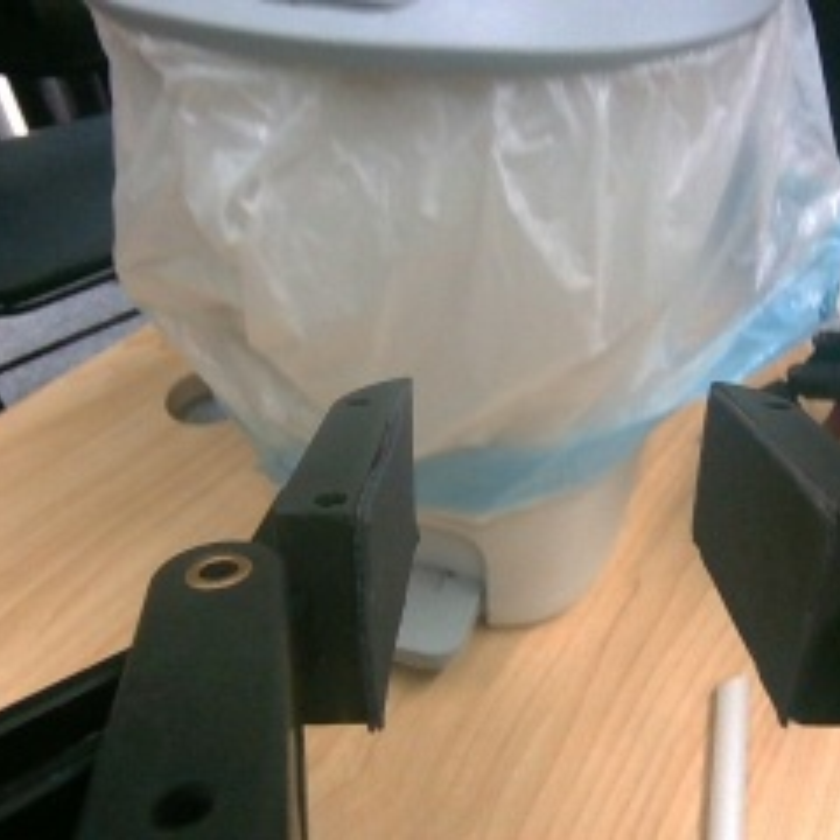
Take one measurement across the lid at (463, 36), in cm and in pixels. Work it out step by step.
Physical size ≈ 12.3 cm
Endpoints: (166, 36), (729, 36)
Size in the image = 729 − 166 = 563 px
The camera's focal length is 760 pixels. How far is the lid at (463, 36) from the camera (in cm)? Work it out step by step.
Distance from the camera = focal length × physical size / size in the image = 760 × 12.3 / 563 = 16.6 cm
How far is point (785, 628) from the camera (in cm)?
8.3
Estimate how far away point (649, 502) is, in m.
0.385
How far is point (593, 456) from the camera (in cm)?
24.6
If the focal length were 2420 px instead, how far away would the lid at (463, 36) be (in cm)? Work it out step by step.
Distance from the camera = focal length × physical size / size in the image = 2420 × 12.3 / 563 = 52.9 cm
